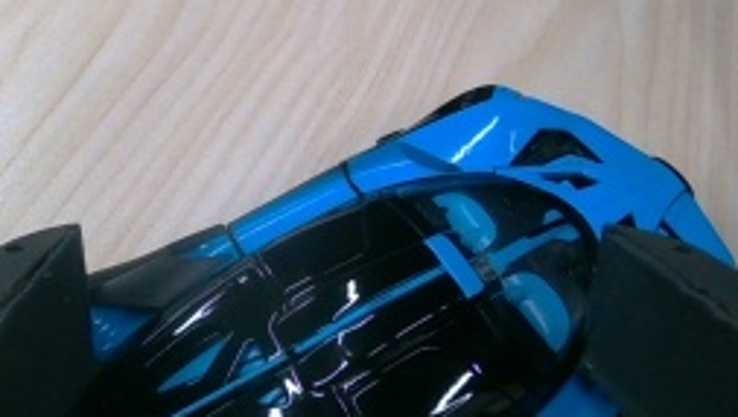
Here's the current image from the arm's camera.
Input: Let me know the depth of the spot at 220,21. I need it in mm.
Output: It's 171 mm away.
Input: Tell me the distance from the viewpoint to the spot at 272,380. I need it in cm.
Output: It's about 8 cm away.
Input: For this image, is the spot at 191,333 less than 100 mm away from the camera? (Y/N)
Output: Y
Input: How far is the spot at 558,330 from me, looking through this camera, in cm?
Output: Close to 10 cm.
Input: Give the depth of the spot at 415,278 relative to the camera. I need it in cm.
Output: Approximately 9 cm.
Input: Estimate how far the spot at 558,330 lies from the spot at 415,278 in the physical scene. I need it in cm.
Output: It's about 2 cm.
